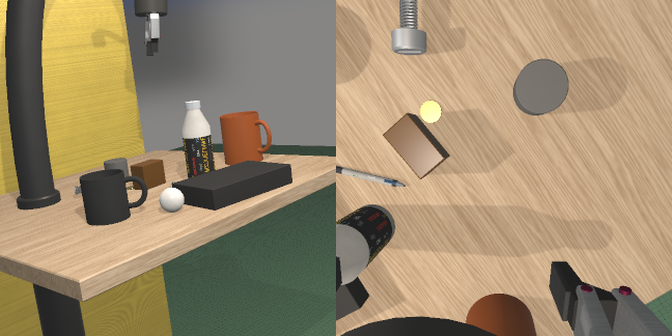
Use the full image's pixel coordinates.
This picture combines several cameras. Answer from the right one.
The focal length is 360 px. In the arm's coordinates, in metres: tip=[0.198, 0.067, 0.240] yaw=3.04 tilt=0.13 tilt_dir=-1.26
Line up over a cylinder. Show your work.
Cylinder: pixel (540, 87)
Where the gripper would land: (471, 187)
Offset right in the image: about 0.071 m
Offset up in the image: about 0.113 m
Image right, in the arm's axes = (cos(yaw), sin(yaw)) = (cos(3.04), sin(3.04)) = (-0.995, 0.101)
Image up, in the arm's axes = (-sin(yaw), cos(yaw)) = (-0.101, -0.995)
Move = offset right * image right + offset up * image up = 0.071 * (-0.995, 0.101) + 0.113 * (-0.101, -0.995) = (-0.082, -0.105) m
Goal = tip + move = (0.198, 0.067) + (-0.082, -0.105) = (0.116, -0.038) m
Length of the move = sqrt((-0.082)^2 + (-0.105)^2) = 0.133 m
Lined up before moving (within 0.02 m)? 0.133 >= 0.02, so no
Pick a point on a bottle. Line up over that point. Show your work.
Bottle: pixel (350, 242)
Where the gripper would land: (471, 187)
Offset right in the image: about -0.105 m
Offset up in the image: about -0.036 m
Image right, in the arm's axes = (cos(yaw), sin(yaw)) = (cos(3.04), sin(3.04)) = (-0.995, 0.101)
Image up, in the arm's axes = (-sin(yaw), cos(yaw)) = (-0.101, -0.995)
Move = offset right * image right + offset up * image up = -0.105 * (-0.995, 0.101) + (-0.036) * (-0.101, -0.995) = (0.108, 0.025) m
Goal = tip + move = (0.198, 0.067) + (0.108, 0.025) = (0.306, 0.092) m
Length of the move = sqrt(0.108^2 + 0.025^2) = 0.111 m
Lined up before moving (within 0.02 m)? 0.111 >= 0.02, so no
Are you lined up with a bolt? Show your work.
Bolt: pixel (408, 32)
Where the gripper would land: (471, 187)
Offset right in the image: about -0.067 m
Offset up in the image: about 0.167 m
Image right, in the arm's axes = (cos(yaw), sin(yaw)) = (cos(3.04), sin(3.04)) = (-0.995, 0.101)
Image up, in the arm's axes = (-sin(yaw), cos(yaw)) = (-0.101, -0.995)
Move = offset right * image right + offset up * image up = -0.067 * (-0.995, 0.101) + 0.167 * (-0.101, -0.995) = (0.050, -0.173) m
Goal = tip + move = (0.198, 0.067) + (0.050, -0.173) = (0.248, -0.106) m
Length of the move = sqrt(0.050^2 + (-0.173)^2) = 0.180 m
Lined up (within 0.02 m)? 0.180 >= 0.02, so no
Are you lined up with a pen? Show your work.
Pen: pixel (358, 174)
Where the gripper would land: (471, 187)
Offset right in the image: about -0.137 m
Offset up in the image: about 0.013 m
Image right, in the arm's axes = (cos(yaw), sin(yaw)) = (cos(3.04), sin(3.04)) = (-0.995, 0.101)
Image up, in the arm's axes = (-sin(yaw), cos(yaw)) = (-0.101, -0.995)
Move = offset right * image right + offset up * image up = -0.137 * (-0.995, 0.101) + 0.013 * (-0.101, -0.995) = (0.135, -0.027) m
Goal = tip + move = (0.198, 0.067) + (0.135, -0.027) = (0.333, 0.040) m
Length of the move = sqrt(0.135^2 + (-0.027)^2) = 0.138 m
Lined up (within 0.02 m)? 0.138 >= 0.02, so no
